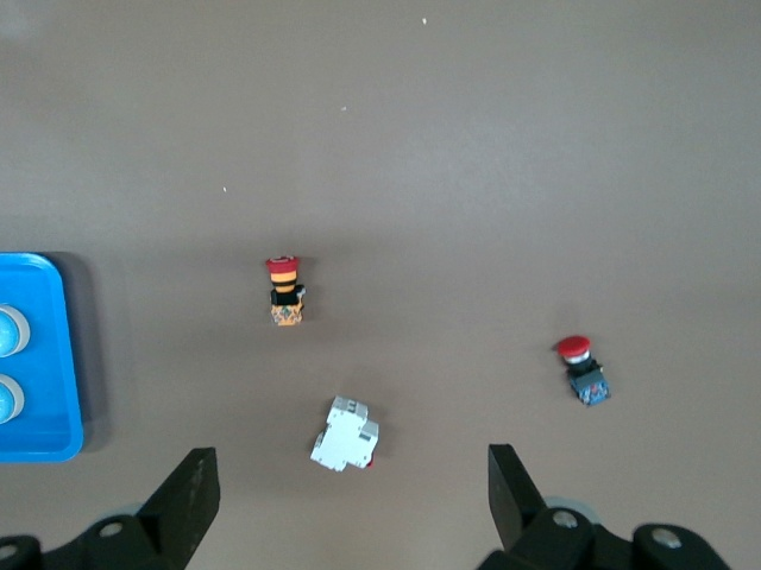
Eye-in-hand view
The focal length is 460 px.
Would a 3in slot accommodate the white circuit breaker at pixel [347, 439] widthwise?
yes
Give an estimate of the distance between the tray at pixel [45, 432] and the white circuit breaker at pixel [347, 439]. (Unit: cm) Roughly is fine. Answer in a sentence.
The direct distance between the tray at pixel [45, 432] and the white circuit breaker at pixel [347, 439] works out to 40cm.
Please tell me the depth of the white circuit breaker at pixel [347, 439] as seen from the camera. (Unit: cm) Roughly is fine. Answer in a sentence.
The white circuit breaker at pixel [347, 439] is at a depth of 55cm.
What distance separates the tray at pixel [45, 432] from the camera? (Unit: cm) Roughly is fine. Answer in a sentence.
The camera is separated from the tray at pixel [45, 432] by 59cm.
